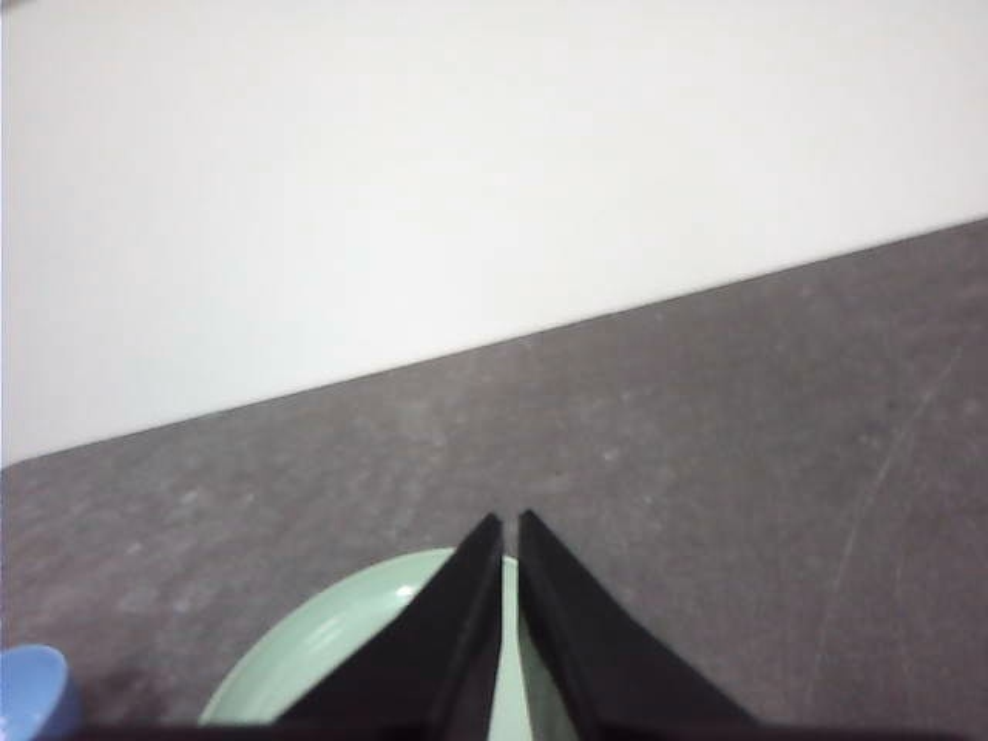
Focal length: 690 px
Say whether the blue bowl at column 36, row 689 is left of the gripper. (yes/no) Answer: Yes
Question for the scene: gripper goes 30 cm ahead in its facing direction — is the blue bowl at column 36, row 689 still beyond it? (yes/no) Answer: No
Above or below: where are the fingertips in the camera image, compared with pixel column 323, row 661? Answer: Above
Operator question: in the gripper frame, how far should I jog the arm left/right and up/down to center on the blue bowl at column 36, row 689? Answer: Left: 28.0 cm, then down: 25.5 cm
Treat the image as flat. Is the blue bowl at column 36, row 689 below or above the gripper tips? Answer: Below
